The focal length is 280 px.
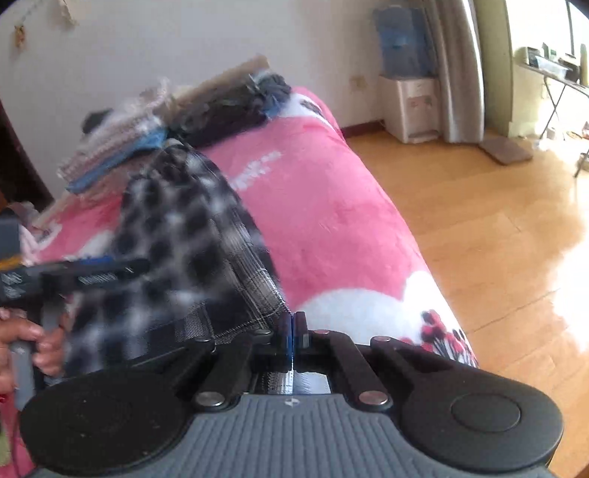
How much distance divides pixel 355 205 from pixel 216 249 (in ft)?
0.440

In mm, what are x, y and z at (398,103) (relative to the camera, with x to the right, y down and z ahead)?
(513, -679, 1203)

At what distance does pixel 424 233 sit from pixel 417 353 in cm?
88.4

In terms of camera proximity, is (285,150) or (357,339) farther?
(285,150)

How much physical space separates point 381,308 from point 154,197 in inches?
13.06

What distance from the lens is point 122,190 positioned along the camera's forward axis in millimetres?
526

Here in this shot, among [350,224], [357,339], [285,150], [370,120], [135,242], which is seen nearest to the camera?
[357,339]

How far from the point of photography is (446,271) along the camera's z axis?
729 mm

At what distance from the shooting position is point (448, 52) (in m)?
0.916

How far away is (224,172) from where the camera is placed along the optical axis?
39.5cm

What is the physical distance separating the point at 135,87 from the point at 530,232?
1949 mm

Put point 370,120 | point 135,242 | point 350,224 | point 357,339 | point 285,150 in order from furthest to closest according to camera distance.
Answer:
point 370,120 > point 285,150 > point 135,242 > point 350,224 > point 357,339

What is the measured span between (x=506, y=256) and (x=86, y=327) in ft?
3.295

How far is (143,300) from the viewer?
0.228 m

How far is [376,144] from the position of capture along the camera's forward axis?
4.547ft

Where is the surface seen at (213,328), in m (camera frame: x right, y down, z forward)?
(-0.058, 0.064, 0.187)

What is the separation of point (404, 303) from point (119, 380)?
6.61 inches

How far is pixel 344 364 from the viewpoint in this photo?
0.072 metres

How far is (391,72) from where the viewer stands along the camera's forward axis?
3.811ft

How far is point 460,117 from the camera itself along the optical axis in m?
1.112

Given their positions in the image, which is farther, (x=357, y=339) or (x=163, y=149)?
(x=163, y=149)

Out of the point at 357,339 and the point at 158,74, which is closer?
the point at 357,339

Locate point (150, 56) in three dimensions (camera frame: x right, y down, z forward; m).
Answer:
(-0.759, -0.981, 1.099)
